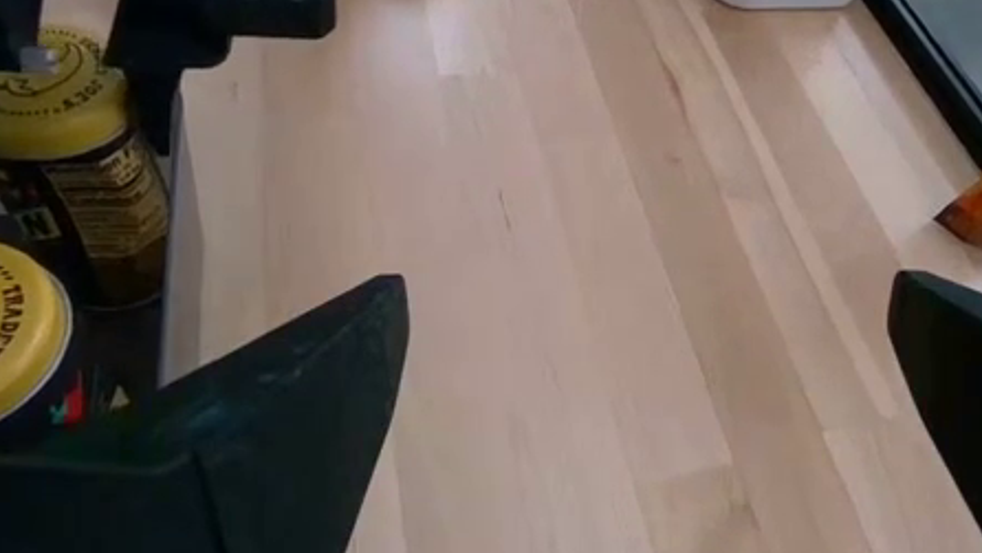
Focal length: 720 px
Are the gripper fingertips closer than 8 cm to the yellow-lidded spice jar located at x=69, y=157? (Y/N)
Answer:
N.
